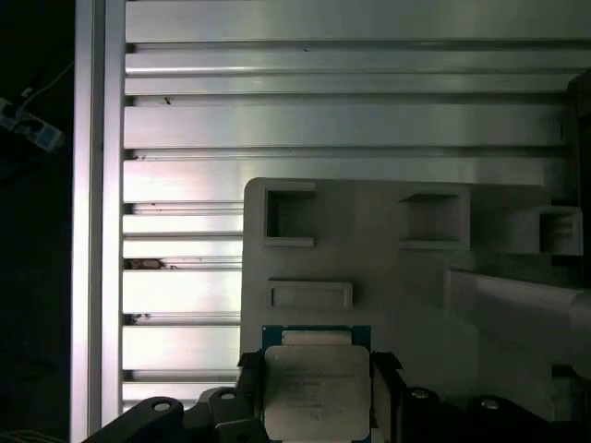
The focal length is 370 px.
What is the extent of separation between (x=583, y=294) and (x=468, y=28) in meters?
0.221

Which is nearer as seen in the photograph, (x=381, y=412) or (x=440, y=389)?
(x=381, y=412)

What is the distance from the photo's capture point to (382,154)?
264mm

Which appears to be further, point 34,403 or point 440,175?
point 34,403

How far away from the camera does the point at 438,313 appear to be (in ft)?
0.830

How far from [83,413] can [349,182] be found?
0.249 meters

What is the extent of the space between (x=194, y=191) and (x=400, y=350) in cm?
18.3

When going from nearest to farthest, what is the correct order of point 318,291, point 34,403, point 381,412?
point 381,412 → point 318,291 → point 34,403

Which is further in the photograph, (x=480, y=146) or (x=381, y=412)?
(x=480, y=146)

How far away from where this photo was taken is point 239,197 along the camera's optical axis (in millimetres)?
262

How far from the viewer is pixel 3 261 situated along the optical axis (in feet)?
3.480

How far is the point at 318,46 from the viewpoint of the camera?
26.7 centimetres

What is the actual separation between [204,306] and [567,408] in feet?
0.884

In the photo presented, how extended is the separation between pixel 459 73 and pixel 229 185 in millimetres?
188

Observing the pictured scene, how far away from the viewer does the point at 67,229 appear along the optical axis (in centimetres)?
106.6

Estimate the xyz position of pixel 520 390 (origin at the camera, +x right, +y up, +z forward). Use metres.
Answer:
(0.157, -0.115, 0.252)

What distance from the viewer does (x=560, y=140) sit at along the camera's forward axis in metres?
0.263

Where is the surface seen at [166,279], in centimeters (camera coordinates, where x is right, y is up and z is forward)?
(-9.2, -3.8, 26.0)

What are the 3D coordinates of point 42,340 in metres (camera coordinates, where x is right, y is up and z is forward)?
(-0.740, -0.335, 1.059)

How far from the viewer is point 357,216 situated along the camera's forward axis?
0.838ft

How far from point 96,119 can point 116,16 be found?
3.08 inches

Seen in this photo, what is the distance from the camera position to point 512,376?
252 millimetres

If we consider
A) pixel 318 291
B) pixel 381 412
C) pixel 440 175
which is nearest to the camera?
pixel 381 412
